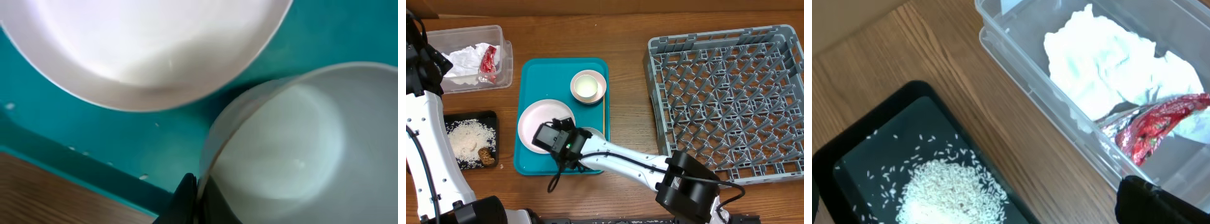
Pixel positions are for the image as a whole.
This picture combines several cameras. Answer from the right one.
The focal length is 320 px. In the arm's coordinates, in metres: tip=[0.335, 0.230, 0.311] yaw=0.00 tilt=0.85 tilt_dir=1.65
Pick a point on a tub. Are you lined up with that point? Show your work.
Tub: pixel (1122, 76)
Going straight down, the gripper lands at: (988, 201)
Offset right in the image ≈ 0.178 m
Offset up in the image ≈ 0.151 m
Image right, in the arm's axes = (cos(yaw), sin(yaw)) = (cos(0.00), sin(0.00)) = (1.000, 0.000)
Image up, in the arm's axes = (-sin(yaw), cos(yaw)) = (0.000, 1.000)
Move = offset right * image right + offset up * image up = 0.178 * (1.000, 0.000) + 0.151 * (0.000, 1.000) = (0.178, 0.151) m
Goal = tip + move = (0.335, 0.230) + (0.178, 0.151) = (0.513, 0.381) m
Distance to move = sqrt(0.178^2 + 0.151^2) = 0.233 m
Lined up (within 0.02 m)? 0.233 >= 0.02, so no
